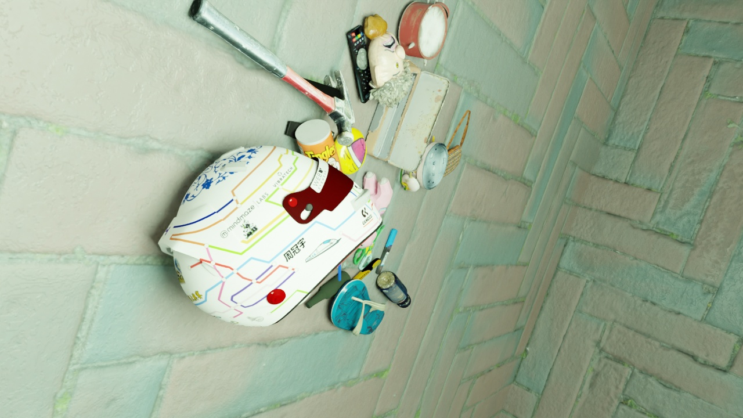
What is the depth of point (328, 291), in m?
1.153
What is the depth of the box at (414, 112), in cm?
113.6
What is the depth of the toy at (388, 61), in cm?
101.8
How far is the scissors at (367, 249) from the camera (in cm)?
127.6
